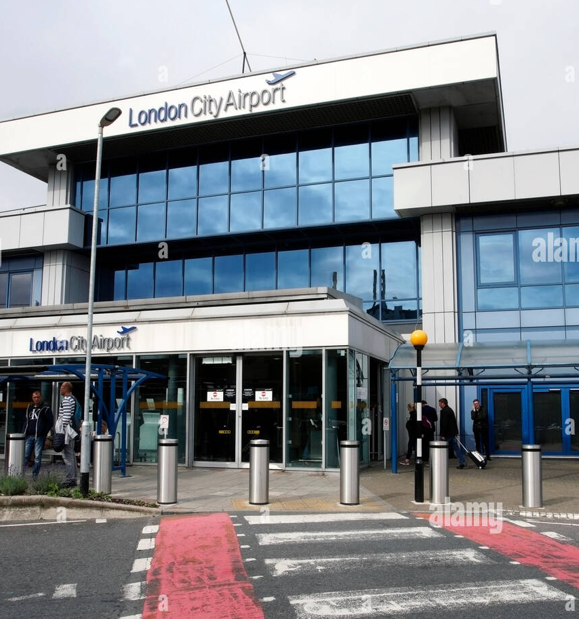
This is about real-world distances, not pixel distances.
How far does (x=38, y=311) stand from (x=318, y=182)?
10519mm

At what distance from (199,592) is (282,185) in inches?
795

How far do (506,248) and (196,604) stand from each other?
18.8 meters

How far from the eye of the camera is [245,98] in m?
24.7

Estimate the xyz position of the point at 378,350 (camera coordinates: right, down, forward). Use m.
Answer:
(2.57, 1.21, 19.98)

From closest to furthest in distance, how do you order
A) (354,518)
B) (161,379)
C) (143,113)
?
(354,518), (161,379), (143,113)

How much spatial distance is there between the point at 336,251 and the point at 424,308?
156 inches

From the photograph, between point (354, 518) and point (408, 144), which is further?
point (408, 144)

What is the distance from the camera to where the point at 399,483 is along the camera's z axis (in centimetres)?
1463

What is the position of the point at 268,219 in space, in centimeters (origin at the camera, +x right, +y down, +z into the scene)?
(-77, -319, 2489)

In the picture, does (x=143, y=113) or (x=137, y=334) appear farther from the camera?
(x=143, y=113)

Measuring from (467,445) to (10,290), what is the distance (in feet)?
61.6

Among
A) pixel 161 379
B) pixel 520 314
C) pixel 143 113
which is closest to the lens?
pixel 161 379

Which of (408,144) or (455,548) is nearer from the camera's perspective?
(455,548)

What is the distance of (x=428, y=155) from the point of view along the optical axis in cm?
2353

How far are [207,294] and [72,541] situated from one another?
45.2 feet

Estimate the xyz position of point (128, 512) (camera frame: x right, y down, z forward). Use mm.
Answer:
(-2566, 3236, 10647)

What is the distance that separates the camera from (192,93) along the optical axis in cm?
2549

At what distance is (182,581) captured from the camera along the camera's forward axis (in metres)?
6.61

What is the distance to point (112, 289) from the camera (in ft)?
90.7

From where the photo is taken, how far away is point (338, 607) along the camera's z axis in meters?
5.68

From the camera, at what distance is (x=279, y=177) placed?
83.1 ft

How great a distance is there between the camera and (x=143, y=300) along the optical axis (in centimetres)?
2039
